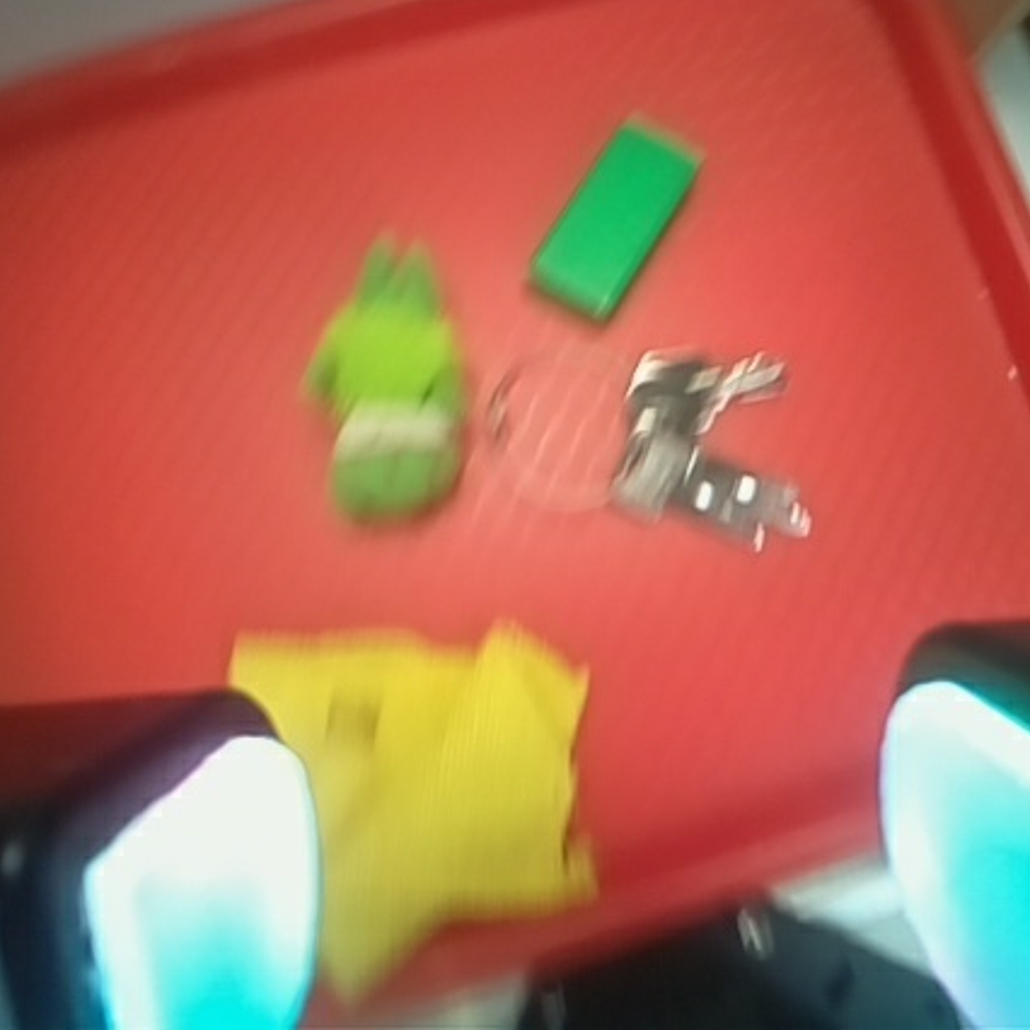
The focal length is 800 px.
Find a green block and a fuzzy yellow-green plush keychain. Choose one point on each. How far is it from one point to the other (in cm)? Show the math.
Green block: pixel (615, 221), depth ≈ 25.1 cm
Fuzzy yellow-green plush keychain: pixel (392, 383), depth ≈ 22.1 cm
Gap across the image ≈ 8.2 cm
Depth gap = 25.1 - 22.1 = 3.0 cm
Total distance = sqrt(gap across the image^2 + depth gap^2) = sqrt(8.2^2 + 3.0^2) = 8.7 cm
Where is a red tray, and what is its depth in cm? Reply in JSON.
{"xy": [117, 233], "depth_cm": 25.1}
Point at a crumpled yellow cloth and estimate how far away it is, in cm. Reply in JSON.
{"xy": [441, 799], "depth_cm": 22.2}
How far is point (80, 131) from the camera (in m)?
0.254
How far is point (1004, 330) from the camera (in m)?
0.266
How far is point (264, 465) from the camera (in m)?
0.243
